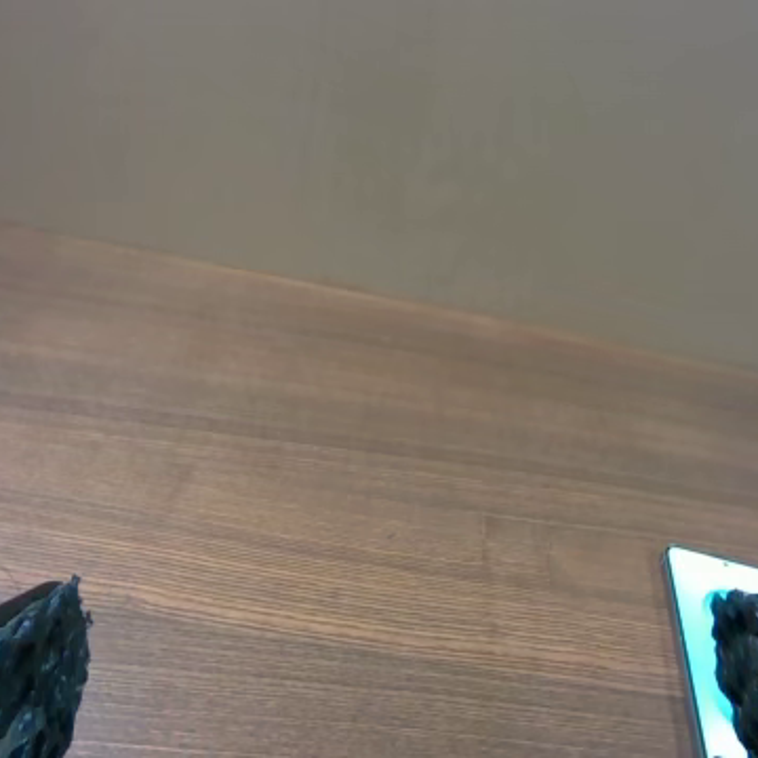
Prompt: The phone at pixel (702, 575) left of the gripper?
Options: Yes | No
Response: No

Prompt: Robot, how far forward along the gripper's axis is the phone at pixel (702, 575) from your fingertips?
Options: 2.9 in | 4.2 in | 6.0 in | 8.6 in
Response: 8.6 in

